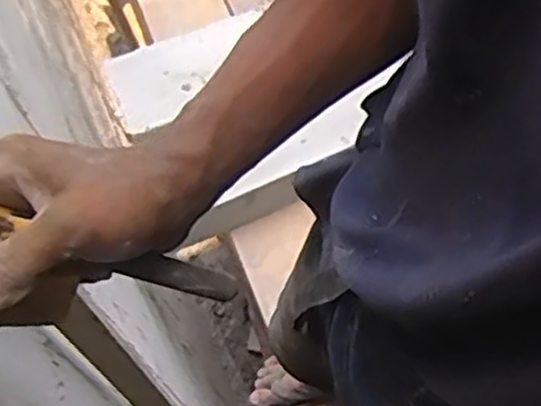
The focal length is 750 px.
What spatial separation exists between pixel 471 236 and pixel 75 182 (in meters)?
0.177

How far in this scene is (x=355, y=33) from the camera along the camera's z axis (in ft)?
1.221

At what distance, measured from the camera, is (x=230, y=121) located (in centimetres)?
36.5

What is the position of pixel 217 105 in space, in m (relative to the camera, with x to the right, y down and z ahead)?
(-0.023, -0.045, 0.367)

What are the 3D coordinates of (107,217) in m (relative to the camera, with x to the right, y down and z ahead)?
(-0.069, 0.007, 0.337)

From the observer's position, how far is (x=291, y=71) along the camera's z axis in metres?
0.371

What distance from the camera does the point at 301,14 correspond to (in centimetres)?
37.1

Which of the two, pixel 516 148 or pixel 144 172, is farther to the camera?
pixel 144 172

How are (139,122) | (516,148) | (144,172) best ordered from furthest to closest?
(139,122) → (144,172) → (516,148)

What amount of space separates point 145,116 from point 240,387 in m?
1.604

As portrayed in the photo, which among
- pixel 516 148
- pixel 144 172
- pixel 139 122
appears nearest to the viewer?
pixel 516 148

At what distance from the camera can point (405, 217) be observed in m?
0.340

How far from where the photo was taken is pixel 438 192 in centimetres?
29.8

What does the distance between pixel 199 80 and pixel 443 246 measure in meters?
1.194

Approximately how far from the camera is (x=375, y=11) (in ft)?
1.216

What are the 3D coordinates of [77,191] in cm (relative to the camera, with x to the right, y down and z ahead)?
(-8.2, -0.4, 34.0)

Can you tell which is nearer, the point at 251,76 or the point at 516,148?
the point at 516,148

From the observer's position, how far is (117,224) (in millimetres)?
339

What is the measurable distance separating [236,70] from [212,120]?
2.9 centimetres

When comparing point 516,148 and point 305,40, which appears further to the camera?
point 305,40

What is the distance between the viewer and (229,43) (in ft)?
4.945

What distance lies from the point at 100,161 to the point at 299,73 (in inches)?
4.03
